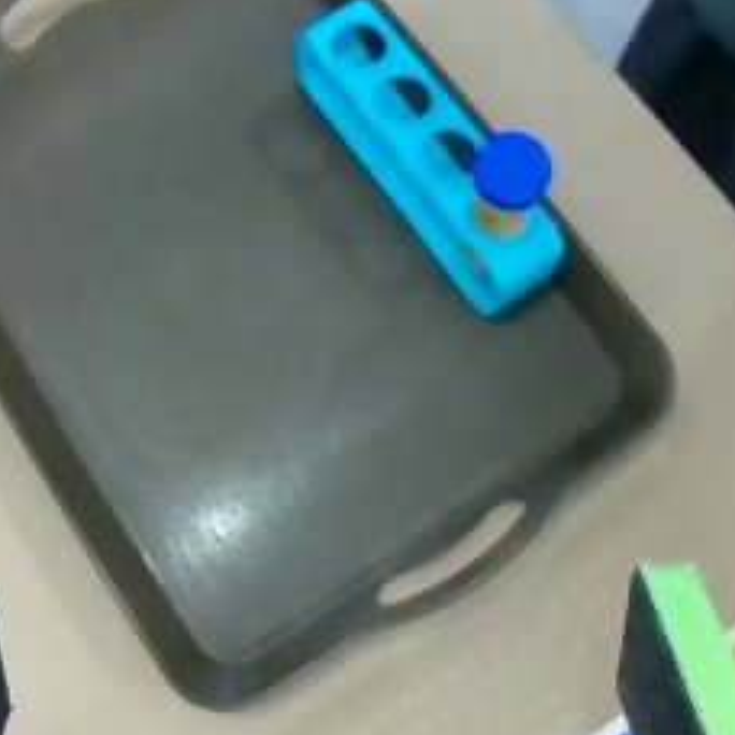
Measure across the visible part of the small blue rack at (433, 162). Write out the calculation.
Real size ≈ 17.3 cm
Edge pixels: (323, 19), (533, 289)
Apparent size = √((533 − 323)² + (289 − 19)²) = 342 px
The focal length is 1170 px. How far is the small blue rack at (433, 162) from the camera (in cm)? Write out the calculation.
Depth = focal length × real size / apparent size = 1170 × 17.3 / 342 = 59.2 cm
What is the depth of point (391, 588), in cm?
54.5
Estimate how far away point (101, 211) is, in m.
0.625
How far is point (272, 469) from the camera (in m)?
0.570
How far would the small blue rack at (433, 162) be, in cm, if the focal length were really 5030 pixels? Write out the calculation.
Depth = focal length × real size / apparent size = 5030 × 17.3 / 342 = 254.4 cm
